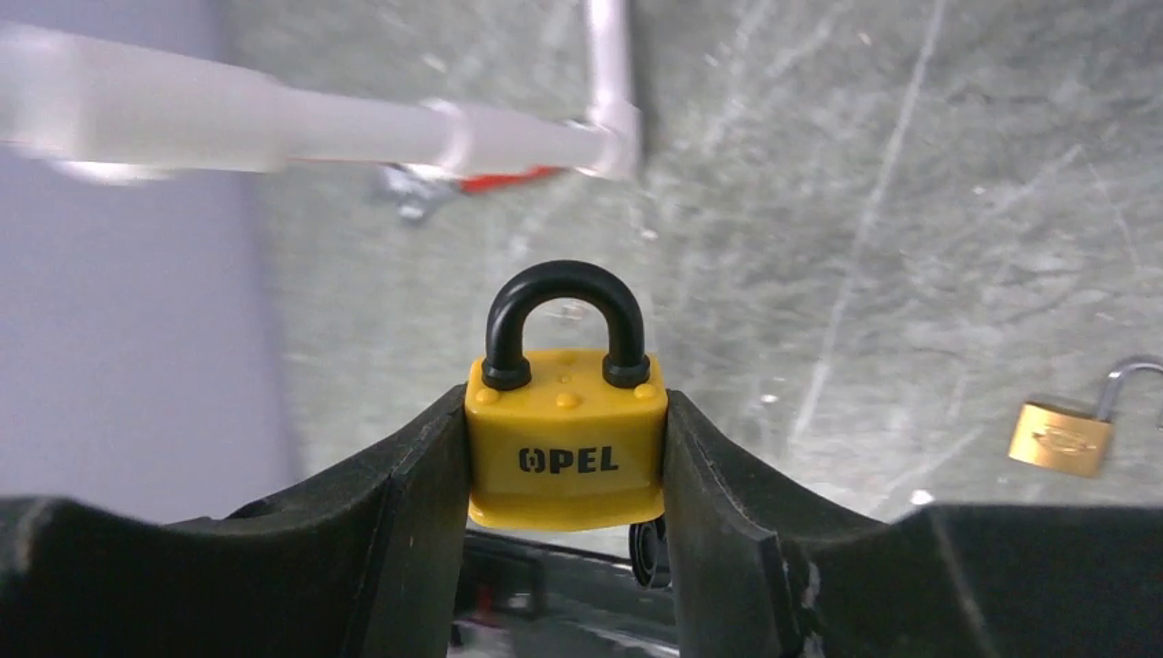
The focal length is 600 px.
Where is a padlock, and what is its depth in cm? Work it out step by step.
Location: (562, 405)
Endpoints: (466, 395), (665, 395)
Span in the image = 665 − 466 = 199 px
Real span ≈ 4.3 cm
Depth = focal length × real span / span in the image = 600 × 4.3 / 199 = 13.0 cm
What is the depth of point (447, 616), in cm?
11.1
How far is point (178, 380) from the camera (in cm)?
64.9
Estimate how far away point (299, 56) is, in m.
0.62
